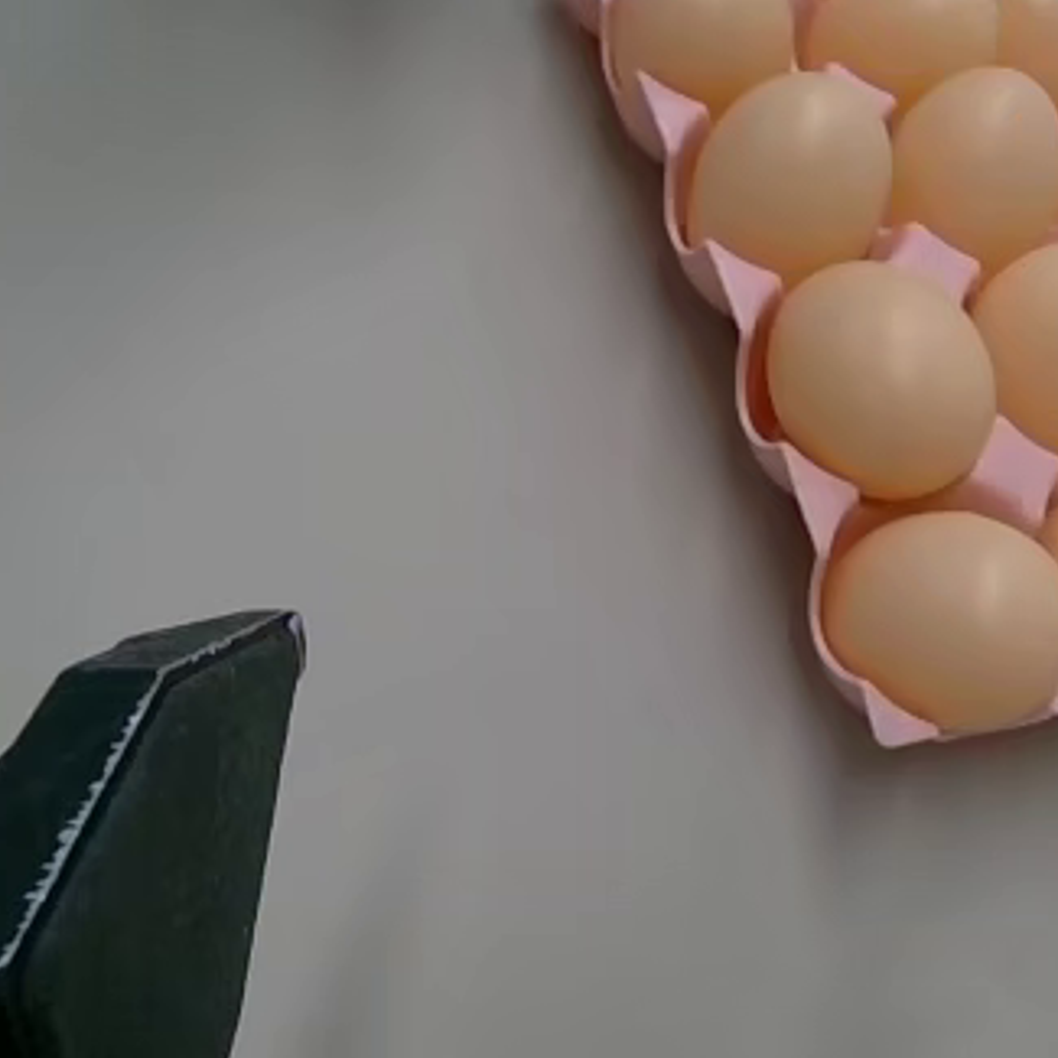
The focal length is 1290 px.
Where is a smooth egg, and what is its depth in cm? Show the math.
Position in the image: (880, 379)
Opposite edges: (780, 310), (981, 444)
Size in pixels = √((981 - 780)² + (444 - 310)²) = 242 px
Actual size ≈ 4.6 cm
Depth = focal length × actual size / size in pixels = 1290 × 4.6 / 242 = 24.5 cm
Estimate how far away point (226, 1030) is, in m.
0.086
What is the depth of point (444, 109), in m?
0.311
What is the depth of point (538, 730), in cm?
23.8
